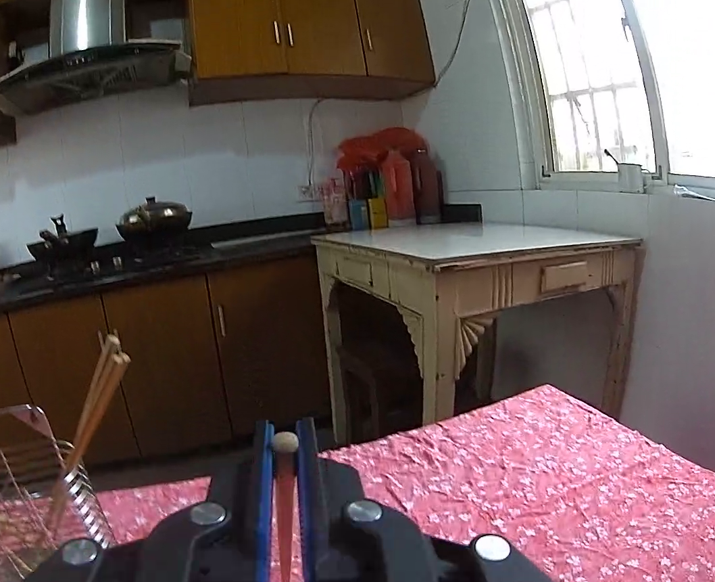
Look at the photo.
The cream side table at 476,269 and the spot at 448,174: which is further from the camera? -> spot at 448,174
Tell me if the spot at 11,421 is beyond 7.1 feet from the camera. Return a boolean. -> false
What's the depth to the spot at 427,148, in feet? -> 6.7
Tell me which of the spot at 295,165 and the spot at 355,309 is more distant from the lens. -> spot at 295,165
